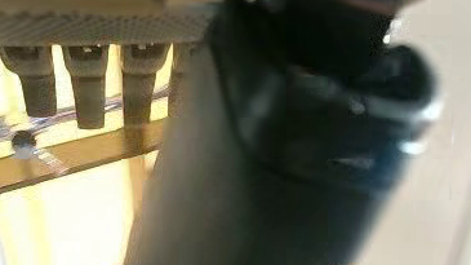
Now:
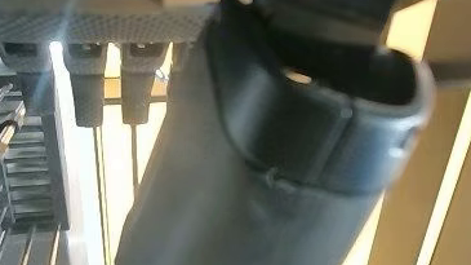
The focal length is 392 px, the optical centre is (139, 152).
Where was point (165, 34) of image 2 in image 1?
on the gripper
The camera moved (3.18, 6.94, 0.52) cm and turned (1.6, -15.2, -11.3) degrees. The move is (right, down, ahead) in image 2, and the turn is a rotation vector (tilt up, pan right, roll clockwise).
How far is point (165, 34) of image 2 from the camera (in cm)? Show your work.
Match in image 1: it moves with the camera, so can't triangulate
Depth by eye ≈ 7.8 cm
